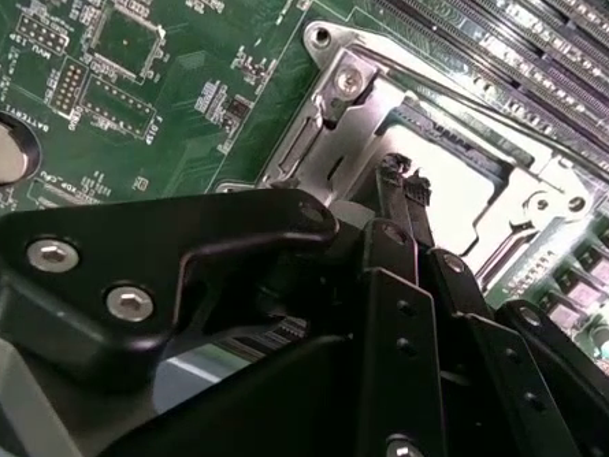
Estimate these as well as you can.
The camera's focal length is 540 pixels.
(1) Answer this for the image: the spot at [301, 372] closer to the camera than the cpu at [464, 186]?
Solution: yes
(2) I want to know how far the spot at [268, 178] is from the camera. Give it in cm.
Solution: Somewhere near 16.3 cm.
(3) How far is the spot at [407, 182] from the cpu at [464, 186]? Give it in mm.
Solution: It comes to 19 mm.
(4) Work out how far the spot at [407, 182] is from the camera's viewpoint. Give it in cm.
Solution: It's roughly 15.3 cm from the lens.
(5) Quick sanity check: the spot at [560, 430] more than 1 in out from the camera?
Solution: yes
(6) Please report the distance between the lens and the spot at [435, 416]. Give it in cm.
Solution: Roughly 7.1 cm from the viewpoint.
